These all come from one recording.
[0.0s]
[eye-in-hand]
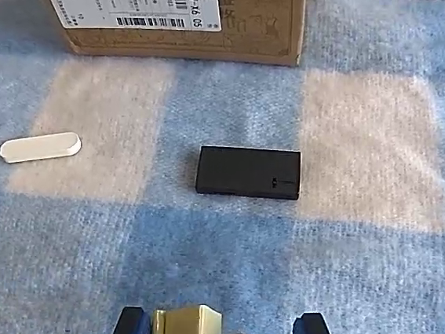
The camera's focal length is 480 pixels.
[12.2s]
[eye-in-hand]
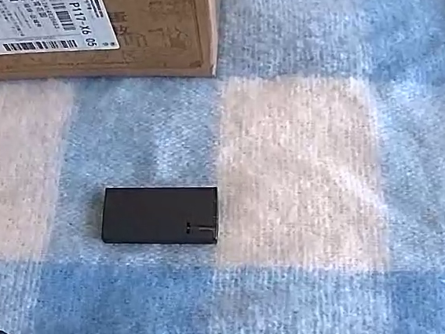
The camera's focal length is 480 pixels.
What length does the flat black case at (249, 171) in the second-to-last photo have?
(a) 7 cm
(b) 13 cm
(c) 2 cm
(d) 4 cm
a
